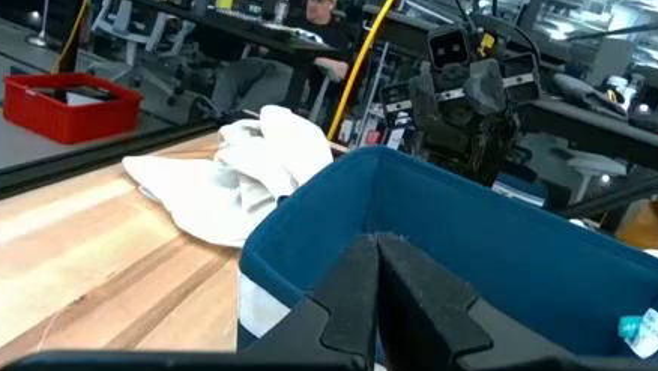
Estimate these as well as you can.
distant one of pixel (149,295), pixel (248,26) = pixel (248,26)
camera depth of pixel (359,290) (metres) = 0.075
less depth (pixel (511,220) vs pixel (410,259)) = pixel (410,259)
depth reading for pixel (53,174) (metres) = 0.503
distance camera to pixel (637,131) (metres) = 1.145
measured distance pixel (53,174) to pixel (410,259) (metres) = 0.516
